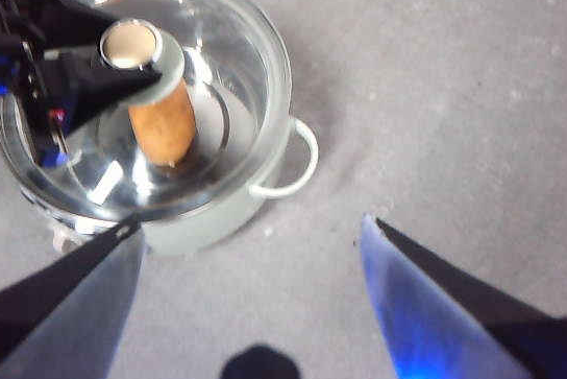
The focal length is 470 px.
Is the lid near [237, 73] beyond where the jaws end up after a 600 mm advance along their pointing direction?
no
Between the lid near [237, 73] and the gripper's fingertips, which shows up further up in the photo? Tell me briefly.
The lid near [237, 73] is further up in the photo.
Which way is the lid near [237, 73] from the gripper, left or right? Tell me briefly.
For the lid near [237, 73], it's left.
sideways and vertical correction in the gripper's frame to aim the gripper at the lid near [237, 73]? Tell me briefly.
It's 14 mm left and 33 mm down.
